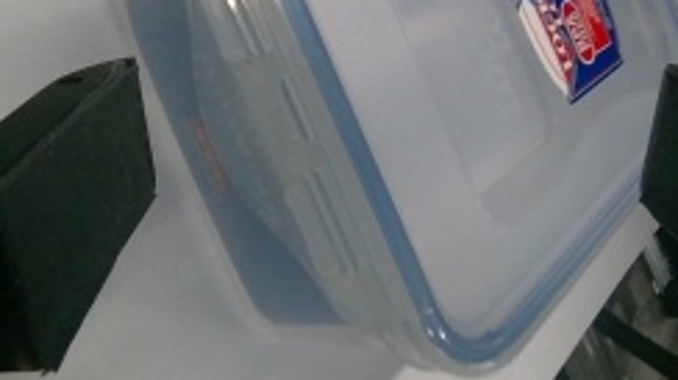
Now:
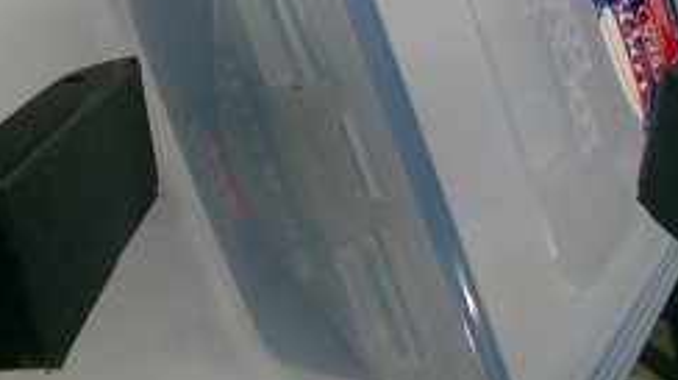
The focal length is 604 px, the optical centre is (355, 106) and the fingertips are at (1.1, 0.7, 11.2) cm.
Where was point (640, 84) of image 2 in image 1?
[564, 64]
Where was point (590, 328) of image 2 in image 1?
[517, 260]
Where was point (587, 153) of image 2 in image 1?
[507, 116]
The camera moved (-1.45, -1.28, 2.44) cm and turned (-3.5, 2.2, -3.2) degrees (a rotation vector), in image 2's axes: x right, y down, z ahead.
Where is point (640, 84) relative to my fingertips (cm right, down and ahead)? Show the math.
Same point in image 1: (564, 64)
Lens distortion: small
Corrected for the turn = (564, 64) rotated by (3.5, -2.2, 3.2) degrees = (542, 39)
Parallax in x = 542 - 640 = -98 px
Pixels from centre = 542 - 355 = 187 px
Depth = (focal length · move right - pixels from centre · move ahead) / parallax = (604 · (-1.45) - 187 · 2.44) / (-98) = (-875.8 - 456.28) / (-98) = -1332.08 / (-98) = 13.6 cm
Right of the camera = (x - centre x) · depth / focal length = (640 - 355) · 13.6 / 604 = 6.4 cm
Down from the camera = (y - centre y) · depth / focal length = (84 - 106) · 13.6 / 604 = -0.5 cm
From the fingertips = (right, down, depth) - fingertips = (6.4, -0.5, 13.6) - (1.1, 0.7, 11.2) = (5.3, -1.2, 2.4) cm
Between the fingers? no
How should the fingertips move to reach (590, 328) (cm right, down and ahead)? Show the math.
Same point in image 1: (517, 260)
Lens distortion: small
Corrected for the turn = (517, 260) rotated by (3.5, -2.2, 3.2) degrees = (483, 228)
Parallax in x = 483 - 590 = -107 px
Pixels from centre = 483 - 355 = 128 px
Depth = (focal length · move right - pixels from centre · move ahead) / parallax = (604 · (-1.45) - 128 · 2.44) / (-107) = (-875.8 - 312.32) / (-107) = -1188.12 / (-107) = 11.1 cm
Right of the camera = (x - centre x) · depth / focal length = (590 - 355) · 11.1 / 604 = 4.3 cm
Down from the camera = (y - centre y) · depth / focal length = (328 - 106) · 11.1 / 604 = 4.1 cm
From the fingertips = (right, down, depth) - fingertips = (4.3, 4.1, 11.1) - (1.1, 0.7, 11.2) = (3.2, 3.4, -0.1) cm
Between the fingers? no
